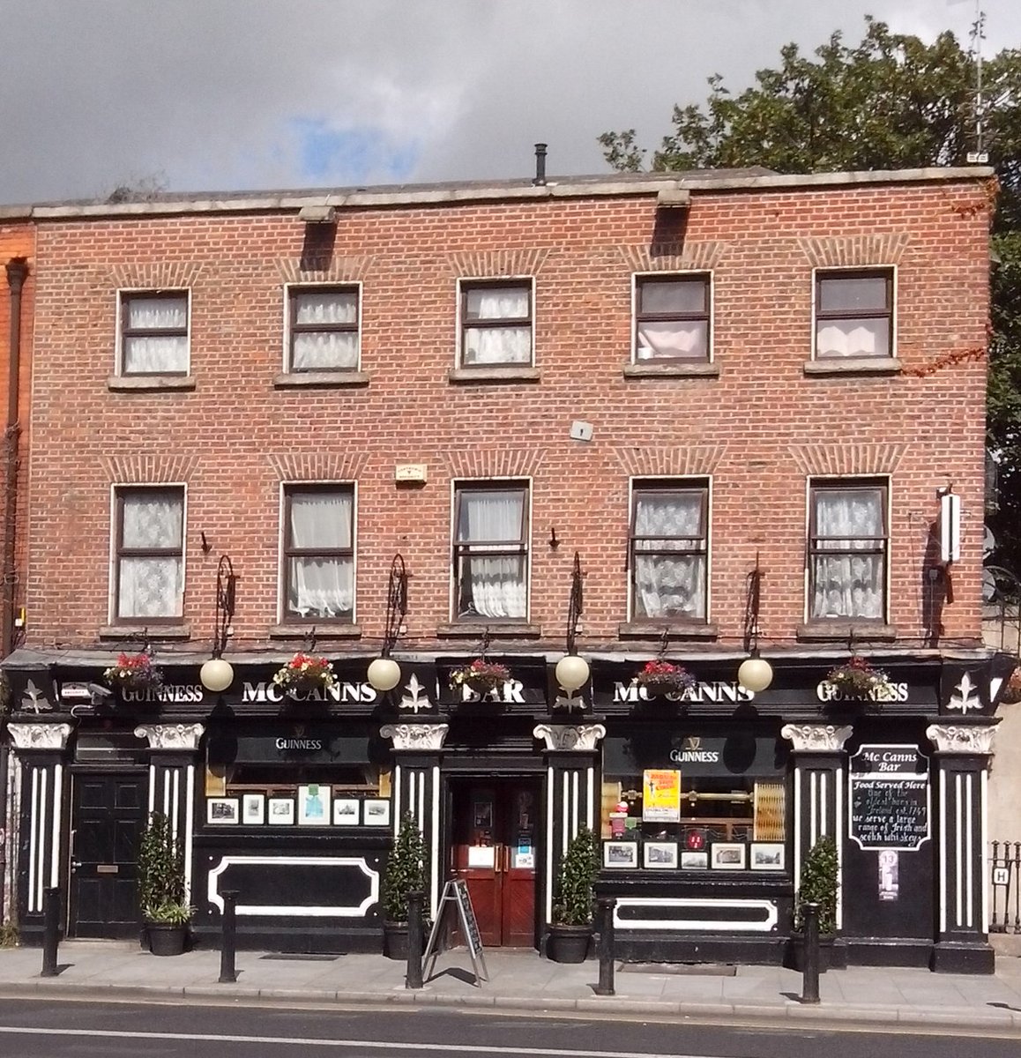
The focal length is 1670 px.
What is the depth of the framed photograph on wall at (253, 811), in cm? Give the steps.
Edge pixels: (253, 793), (253, 825)
Physical span ≈ 37.8 cm
Apparent span = 825 − 793 = 32 px
Depth = focal length × physical span ÷ apparent span = 1670 × 37.8 ÷ 32 = 1972.7 cm
